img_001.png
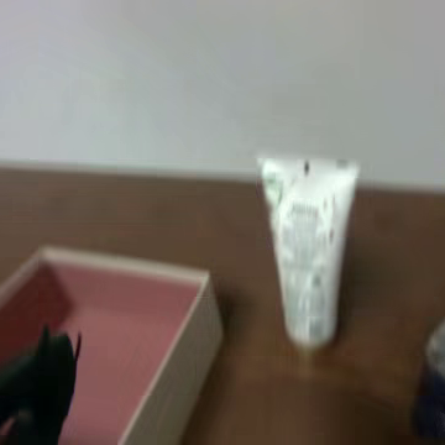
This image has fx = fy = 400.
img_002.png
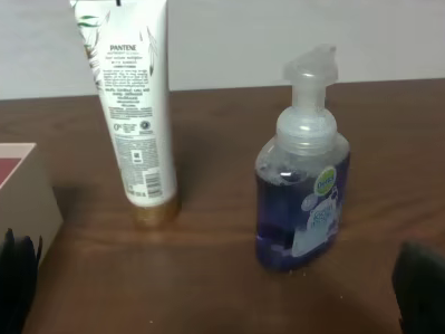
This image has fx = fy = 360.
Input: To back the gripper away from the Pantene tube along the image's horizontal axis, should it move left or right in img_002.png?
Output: right
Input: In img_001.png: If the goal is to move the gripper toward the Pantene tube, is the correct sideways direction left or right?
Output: right
